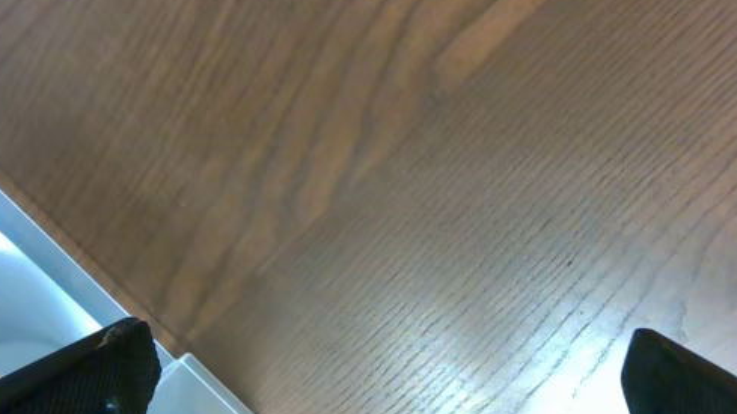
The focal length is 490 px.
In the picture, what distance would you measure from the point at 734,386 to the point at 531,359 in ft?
0.692

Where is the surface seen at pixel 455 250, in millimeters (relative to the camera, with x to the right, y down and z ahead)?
(47, 23, 261)

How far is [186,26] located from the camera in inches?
10.26

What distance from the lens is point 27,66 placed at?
0.932 feet

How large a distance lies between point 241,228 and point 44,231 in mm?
131

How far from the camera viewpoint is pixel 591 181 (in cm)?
24.0

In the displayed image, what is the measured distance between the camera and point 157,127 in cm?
27.7

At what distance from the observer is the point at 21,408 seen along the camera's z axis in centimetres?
6.9

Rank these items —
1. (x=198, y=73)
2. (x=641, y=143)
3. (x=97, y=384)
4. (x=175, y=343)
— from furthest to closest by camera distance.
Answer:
1. (x=175, y=343)
2. (x=198, y=73)
3. (x=641, y=143)
4. (x=97, y=384)

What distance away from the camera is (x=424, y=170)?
0.255 metres

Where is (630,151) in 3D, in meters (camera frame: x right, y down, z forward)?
(0.128, -0.027, 0.233)

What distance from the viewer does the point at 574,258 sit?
250 millimetres

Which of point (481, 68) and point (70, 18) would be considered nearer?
point (481, 68)

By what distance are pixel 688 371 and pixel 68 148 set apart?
1.048 feet

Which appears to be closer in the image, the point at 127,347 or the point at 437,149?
the point at 127,347

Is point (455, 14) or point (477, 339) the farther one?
point (477, 339)

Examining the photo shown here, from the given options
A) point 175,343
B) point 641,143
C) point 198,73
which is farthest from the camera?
point 175,343

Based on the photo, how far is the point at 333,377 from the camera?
293mm

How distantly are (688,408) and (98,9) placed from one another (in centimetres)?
31.0

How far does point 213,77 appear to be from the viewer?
264mm

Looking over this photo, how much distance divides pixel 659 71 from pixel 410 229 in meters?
0.143

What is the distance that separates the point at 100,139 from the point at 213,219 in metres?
0.081

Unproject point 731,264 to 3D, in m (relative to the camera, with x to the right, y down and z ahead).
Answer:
(0.180, 0.028, 0.237)
